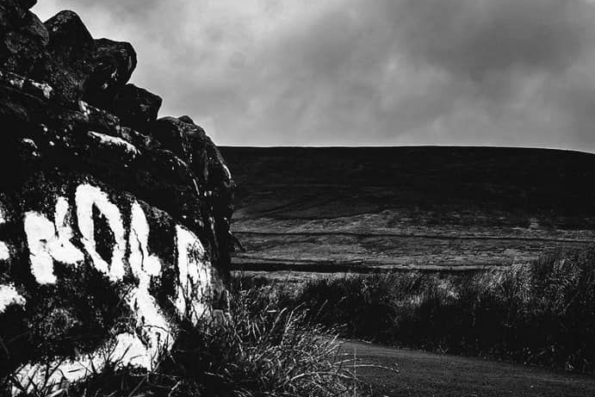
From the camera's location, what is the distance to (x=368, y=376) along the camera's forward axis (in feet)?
15.5

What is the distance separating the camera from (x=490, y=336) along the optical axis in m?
7.02

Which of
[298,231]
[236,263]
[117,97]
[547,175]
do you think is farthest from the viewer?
[547,175]

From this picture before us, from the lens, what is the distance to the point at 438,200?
1526 centimetres

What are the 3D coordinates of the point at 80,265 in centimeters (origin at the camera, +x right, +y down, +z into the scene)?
(-95, 29, 264)

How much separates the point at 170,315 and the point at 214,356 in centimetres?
36

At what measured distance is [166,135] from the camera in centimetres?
375

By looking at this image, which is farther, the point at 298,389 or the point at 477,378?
the point at 477,378

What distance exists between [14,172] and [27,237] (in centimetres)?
28

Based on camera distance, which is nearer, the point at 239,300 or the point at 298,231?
the point at 239,300

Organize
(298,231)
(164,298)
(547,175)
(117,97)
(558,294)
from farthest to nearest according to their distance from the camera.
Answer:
1. (547,175)
2. (298,231)
3. (558,294)
4. (117,97)
5. (164,298)

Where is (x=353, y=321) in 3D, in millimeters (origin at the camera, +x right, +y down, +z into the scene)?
(793, 1741, 8573)

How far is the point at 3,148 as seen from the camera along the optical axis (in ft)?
8.14

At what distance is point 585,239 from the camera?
11156 mm

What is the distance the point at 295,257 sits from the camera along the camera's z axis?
11.2 meters

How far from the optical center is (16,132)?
8.43ft

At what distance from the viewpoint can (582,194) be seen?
49.7 ft

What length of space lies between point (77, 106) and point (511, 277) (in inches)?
236

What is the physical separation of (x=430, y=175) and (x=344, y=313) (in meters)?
10.5

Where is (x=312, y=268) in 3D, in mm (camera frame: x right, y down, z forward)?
(251, 1195, 10352)

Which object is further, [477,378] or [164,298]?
[477,378]

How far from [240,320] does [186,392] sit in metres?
0.79

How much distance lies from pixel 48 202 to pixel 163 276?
711mm
